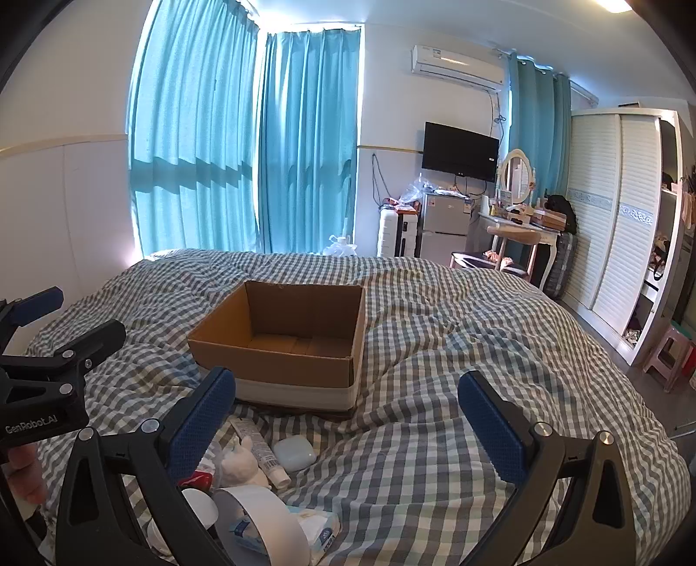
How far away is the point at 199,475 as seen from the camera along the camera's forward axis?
17.8 centimetres

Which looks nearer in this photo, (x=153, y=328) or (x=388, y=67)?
(x=153, y=328)

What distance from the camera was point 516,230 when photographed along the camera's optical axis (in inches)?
53.49

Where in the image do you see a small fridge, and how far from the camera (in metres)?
(444, 222), 1.994 metres

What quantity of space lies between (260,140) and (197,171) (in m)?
1.03

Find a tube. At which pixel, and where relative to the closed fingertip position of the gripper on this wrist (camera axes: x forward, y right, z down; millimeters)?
[259,449], offset (133, -104, 145)

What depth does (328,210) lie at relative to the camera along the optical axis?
2474 mm

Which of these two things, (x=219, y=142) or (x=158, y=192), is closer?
(x=158, y=192)

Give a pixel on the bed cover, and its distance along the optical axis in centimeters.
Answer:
(435, 331), 49.4 centimeters

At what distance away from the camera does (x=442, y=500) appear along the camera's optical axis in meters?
0.15

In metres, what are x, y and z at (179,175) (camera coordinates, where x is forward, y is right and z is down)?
(1.148, -0.918, -0.636)

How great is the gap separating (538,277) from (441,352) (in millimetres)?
2458

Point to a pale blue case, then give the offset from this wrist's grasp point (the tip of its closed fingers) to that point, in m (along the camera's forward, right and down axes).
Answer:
[294, 453], offset (0.144, -0.064, 0.153)

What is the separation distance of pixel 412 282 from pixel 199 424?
0.66 meters

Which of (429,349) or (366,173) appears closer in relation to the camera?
(429,349)

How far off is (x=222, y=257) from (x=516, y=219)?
7.229 ft

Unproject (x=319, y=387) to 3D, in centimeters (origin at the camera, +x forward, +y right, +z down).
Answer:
(30.2, -3.3, 11.2)

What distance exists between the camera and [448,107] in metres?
1.88

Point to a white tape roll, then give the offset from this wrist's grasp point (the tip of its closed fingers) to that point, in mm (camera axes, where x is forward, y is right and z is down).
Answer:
(261, 514), offset (-16, -53, 96)

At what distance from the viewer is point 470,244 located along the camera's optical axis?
7.391 feet

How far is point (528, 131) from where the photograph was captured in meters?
1.83

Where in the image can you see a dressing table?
(518, 227)

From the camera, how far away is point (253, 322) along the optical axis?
1.615 feet
